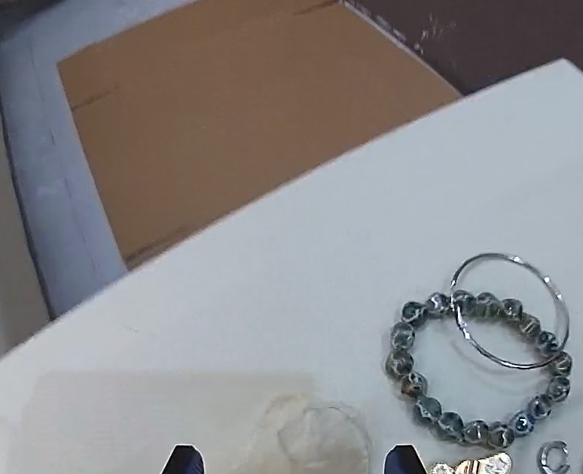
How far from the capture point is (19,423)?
0.149 meters

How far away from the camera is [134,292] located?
0.175 m

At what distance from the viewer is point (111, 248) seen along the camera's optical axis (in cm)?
71.3

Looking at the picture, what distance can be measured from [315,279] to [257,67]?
2.717 ft

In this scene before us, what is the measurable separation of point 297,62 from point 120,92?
37.1 centimetres

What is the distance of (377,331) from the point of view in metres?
0.161

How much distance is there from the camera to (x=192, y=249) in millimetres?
182

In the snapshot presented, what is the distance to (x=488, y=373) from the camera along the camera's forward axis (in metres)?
0.150

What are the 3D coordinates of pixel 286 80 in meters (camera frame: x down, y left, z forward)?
(-0.312, 0.009, 0.881)

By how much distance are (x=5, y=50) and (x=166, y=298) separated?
137.3 centimetres

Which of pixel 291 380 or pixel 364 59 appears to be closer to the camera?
pixel 291 380

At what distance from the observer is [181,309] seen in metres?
0.170

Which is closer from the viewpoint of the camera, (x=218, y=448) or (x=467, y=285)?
(x=218, y=448)

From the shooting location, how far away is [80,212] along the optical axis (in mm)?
758

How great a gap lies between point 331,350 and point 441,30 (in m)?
0.826

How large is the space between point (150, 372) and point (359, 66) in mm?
855

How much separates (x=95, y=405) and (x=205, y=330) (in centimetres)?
5.1

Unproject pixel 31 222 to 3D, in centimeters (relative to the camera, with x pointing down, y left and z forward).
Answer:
(-4.7, 47.4, 76.0)

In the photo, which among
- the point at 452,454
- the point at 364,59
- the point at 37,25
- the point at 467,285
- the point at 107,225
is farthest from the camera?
the point at 37,25

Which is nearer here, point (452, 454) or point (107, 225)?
point (452, 454)

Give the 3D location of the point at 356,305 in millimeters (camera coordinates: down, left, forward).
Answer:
(25, -24, 166)

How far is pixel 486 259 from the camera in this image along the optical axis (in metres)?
0.173

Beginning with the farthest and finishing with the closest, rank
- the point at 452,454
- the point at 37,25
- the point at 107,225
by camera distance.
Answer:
1. the point at 37,25
2. the point at 107,225
3. the point at 452,454
